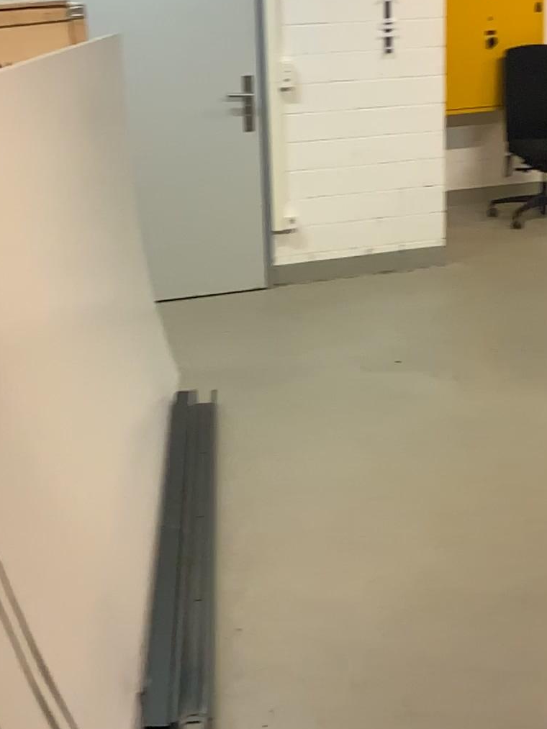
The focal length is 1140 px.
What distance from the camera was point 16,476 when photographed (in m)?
2.35

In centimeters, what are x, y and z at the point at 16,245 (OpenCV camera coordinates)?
(-60, -28, 268)

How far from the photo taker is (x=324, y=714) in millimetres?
2552

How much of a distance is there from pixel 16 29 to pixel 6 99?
3.56ft

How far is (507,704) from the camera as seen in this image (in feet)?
8.38

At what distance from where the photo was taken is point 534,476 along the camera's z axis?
3620 mm

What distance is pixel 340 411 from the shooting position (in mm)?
4221

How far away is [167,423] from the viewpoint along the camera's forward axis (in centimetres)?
407

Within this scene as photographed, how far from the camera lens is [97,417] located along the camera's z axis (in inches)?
124

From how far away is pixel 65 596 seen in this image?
243 centimetres

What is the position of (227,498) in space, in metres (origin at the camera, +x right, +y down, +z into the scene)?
(-0.14, 0.41, 3.58)

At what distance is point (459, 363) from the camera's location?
4.66 meters

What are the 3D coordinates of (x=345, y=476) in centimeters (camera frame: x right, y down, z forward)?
(23, 35, 369)
